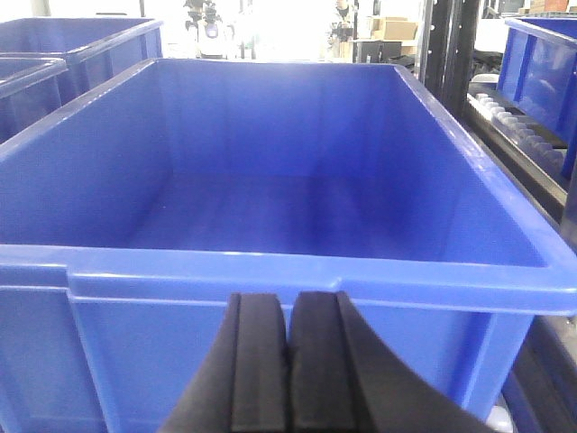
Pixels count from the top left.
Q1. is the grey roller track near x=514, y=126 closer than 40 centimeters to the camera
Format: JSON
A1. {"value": false}

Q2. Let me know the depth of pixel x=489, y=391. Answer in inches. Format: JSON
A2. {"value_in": 10}

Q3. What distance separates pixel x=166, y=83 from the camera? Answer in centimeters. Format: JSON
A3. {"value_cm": 62}

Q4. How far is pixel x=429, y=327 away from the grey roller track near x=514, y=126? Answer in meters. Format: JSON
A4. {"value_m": 0.79}

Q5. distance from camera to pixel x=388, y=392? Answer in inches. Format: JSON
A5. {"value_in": 3}

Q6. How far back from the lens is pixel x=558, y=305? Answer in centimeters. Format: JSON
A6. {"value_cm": 20}

